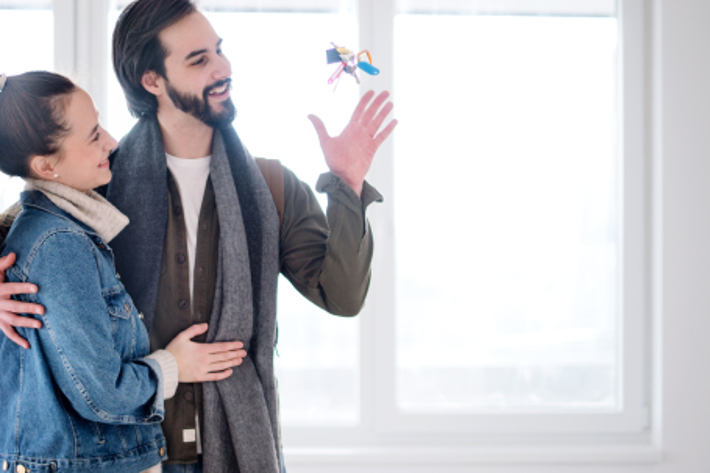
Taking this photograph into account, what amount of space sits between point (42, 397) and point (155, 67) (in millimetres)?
673

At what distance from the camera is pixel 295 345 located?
215 cm

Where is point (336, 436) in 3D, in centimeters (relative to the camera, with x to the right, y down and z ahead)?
(-7, 73, 214)

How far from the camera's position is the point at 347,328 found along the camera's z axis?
2178 millimetres

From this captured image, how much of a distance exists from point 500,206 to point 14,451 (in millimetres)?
1764

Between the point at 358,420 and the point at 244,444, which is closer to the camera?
the point at 244,444

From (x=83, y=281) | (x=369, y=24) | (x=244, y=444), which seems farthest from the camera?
(x=369, y=24)

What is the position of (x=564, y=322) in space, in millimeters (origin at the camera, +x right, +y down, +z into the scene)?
(773, 320, 2237)

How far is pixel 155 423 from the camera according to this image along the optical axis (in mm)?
1033

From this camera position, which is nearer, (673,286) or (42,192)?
(42,192)

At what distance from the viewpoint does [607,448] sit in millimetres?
2112

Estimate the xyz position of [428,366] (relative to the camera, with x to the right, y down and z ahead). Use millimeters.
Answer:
(270, 480, 2195)

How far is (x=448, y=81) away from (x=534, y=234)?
647mm

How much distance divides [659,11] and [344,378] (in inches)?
68.0

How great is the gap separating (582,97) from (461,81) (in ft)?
1.49

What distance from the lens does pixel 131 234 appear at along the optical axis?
112 cm

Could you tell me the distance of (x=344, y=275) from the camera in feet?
3.86

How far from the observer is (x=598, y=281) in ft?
7.36

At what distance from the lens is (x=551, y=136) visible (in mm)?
2242

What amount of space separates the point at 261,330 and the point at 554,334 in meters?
1.41

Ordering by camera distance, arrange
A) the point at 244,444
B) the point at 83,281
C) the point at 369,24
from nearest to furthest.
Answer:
the point at 83,281 → the point at 244,444 → the point at 369,24

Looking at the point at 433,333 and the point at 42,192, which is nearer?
the point at 42,192

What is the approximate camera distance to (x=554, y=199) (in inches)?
88.0
